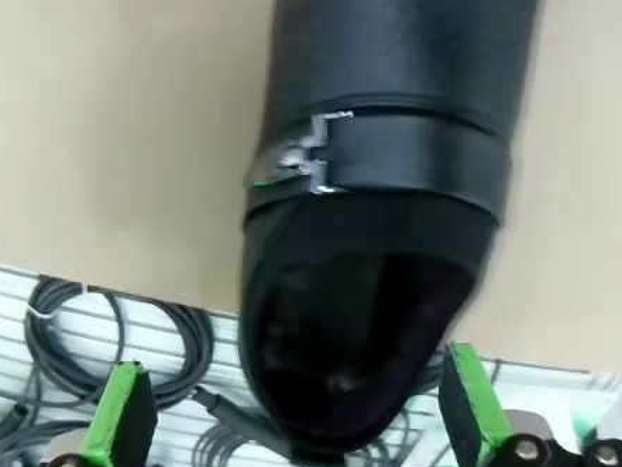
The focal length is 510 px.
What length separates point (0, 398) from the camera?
490 millimetres

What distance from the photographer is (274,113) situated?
163mm

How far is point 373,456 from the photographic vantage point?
0.556m

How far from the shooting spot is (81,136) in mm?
210

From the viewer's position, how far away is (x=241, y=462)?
1.832ft

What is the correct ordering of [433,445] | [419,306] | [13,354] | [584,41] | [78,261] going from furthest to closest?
[433,445] > [13,354] > [78,261] > [584,41] > [419,306]

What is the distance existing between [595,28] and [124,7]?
20.3 cm

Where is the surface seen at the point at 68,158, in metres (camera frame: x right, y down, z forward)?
(-0.111, -0.035, 0.215)

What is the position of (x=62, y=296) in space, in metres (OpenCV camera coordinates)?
(-0.214, 0.054, 0.405)

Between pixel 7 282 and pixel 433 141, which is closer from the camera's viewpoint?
pixel 433 141

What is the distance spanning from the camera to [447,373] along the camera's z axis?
12.9cm

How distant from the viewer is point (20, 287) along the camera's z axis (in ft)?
1.379

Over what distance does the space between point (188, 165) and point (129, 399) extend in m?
0.128

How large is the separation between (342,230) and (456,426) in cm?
6.0

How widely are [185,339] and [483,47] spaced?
0.383m

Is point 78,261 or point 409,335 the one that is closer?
point 409,335

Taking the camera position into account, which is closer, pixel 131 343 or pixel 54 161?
pixel 54 161

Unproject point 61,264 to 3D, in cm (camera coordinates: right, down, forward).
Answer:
(-13.0, 1.5, 24.4)

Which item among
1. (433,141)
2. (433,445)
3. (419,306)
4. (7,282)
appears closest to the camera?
(433,141)

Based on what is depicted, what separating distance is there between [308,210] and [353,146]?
2.2 cm

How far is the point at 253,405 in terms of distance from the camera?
1.670 ft

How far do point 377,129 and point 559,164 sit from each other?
0.139 m

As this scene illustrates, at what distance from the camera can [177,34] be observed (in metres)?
0.191
